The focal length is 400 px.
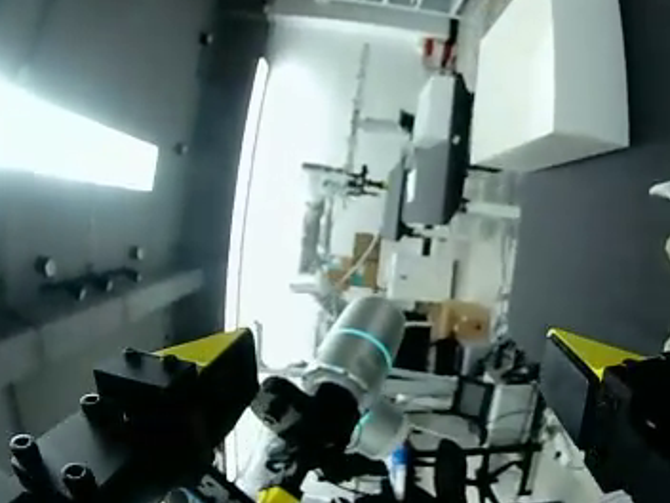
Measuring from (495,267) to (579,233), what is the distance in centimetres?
245.4

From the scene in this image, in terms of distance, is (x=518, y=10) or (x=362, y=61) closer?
(x=518, y=10)

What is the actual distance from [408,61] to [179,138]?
2956mm

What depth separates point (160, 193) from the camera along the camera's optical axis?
14.105 ft

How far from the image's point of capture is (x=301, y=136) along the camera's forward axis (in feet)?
15.313

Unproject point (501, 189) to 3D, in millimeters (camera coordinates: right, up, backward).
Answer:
(1170, 422, -2642)

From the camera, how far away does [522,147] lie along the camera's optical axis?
22.96 inches

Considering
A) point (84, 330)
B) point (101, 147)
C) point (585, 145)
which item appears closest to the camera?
point (585, 145)

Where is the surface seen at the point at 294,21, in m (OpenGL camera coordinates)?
(-0.615, 2.873, -4.531)

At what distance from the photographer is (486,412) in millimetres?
1909

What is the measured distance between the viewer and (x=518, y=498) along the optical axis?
1.886 metres

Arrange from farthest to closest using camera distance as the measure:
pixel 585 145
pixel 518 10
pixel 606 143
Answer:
pixel 518 10, pixel 585 145, pixel 606 143

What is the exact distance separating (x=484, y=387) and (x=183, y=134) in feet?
14.108

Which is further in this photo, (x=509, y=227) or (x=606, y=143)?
(x=509, y=227)

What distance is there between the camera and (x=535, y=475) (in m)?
1.809

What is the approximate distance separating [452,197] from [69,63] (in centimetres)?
282.3

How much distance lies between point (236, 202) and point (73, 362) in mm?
2688

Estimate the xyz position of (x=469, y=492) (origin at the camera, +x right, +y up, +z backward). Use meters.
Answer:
(0.890, -1.826, -2.490)

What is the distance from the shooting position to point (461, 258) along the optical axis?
147.65 inches

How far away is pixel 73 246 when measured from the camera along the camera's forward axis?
2.826 metres

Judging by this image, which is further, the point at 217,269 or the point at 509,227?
the point at 217,269

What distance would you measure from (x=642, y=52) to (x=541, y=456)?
2104mm

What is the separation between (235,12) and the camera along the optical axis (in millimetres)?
4478
